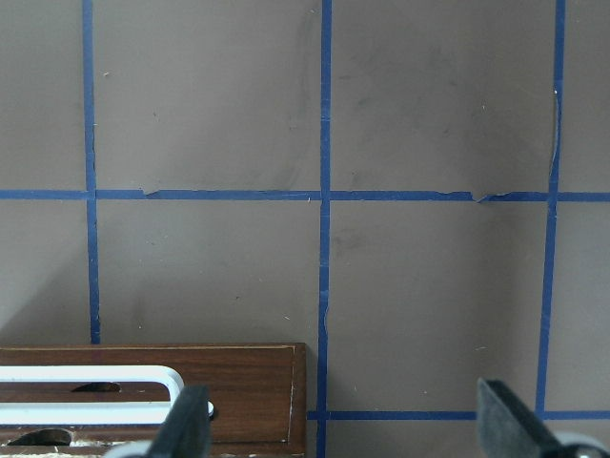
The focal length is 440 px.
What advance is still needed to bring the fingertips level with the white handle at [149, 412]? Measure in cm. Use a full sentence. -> Along the tool axis, the white handle at [149, 412] sits beyond the tool tip by 14 cm.
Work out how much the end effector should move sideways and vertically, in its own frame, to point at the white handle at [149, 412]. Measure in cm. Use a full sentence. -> To center the white handle at [149, 412] on the tool axis, the gripper moves 12 cm left and 8 cm down.
